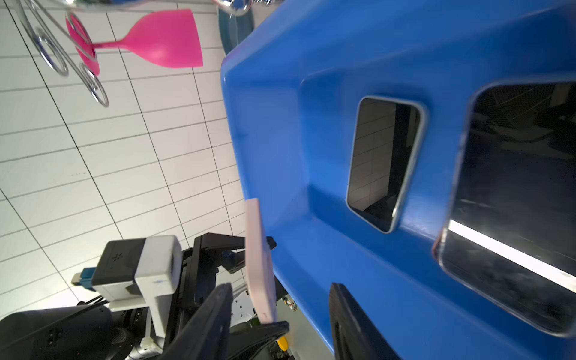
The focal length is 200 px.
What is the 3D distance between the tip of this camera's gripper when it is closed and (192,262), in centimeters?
11.9

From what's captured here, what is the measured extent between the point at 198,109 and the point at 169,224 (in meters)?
0.387

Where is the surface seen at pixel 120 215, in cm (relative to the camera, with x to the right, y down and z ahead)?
(-50.5, 10.4, 63.3)

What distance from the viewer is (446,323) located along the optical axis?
7.91 inches

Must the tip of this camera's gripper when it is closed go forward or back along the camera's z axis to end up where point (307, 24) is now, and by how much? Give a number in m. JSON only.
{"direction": "forward", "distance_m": 0.042}

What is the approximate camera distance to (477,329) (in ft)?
0.621

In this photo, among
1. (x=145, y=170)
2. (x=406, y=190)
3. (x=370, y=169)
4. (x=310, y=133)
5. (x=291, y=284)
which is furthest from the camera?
(x=145, y=170)

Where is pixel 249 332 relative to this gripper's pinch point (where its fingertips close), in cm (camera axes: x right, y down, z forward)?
(-2.7, 6.7, 7.2)

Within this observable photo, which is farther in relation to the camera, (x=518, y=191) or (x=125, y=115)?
(x=125, y=115)

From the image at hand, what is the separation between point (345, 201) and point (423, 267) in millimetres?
122

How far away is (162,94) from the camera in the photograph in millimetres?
607

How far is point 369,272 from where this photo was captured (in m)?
0.275

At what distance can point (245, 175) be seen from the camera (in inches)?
13.42

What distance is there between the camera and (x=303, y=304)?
0.879ft

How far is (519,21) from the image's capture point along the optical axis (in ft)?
0.427

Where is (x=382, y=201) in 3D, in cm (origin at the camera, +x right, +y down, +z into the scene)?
(12.8, 2.5, 25.3)

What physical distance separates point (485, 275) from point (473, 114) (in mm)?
116

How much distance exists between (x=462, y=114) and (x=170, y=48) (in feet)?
1.344

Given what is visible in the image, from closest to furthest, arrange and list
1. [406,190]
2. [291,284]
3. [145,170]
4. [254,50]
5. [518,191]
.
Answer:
[518,191] < [254,50] < [406,190] < [291,284] < [145,170]

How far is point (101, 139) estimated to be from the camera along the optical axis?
563 millimetres

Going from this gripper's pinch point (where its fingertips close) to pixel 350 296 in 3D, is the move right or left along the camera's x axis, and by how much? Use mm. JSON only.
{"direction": "right", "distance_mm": 28}

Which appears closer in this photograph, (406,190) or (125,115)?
(406,190)

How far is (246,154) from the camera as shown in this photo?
330 mm

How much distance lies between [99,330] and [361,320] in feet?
0.669

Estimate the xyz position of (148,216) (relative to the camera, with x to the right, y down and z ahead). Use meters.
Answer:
(-0.445, 0.113, 0.674)

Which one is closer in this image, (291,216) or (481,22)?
(481,22)

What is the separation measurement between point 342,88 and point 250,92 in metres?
0.133
